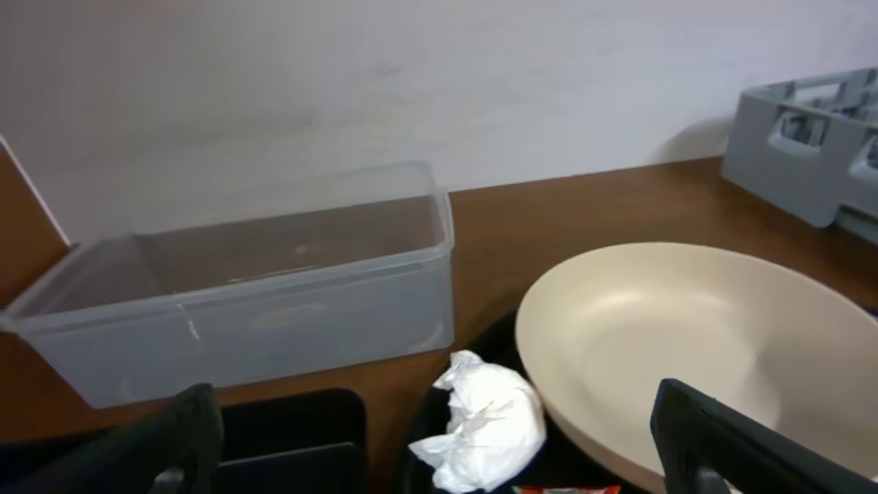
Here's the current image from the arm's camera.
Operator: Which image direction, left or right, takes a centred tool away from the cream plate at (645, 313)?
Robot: Left.
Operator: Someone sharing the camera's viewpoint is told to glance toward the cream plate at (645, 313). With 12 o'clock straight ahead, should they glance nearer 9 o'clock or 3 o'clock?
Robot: 3 o'clock.
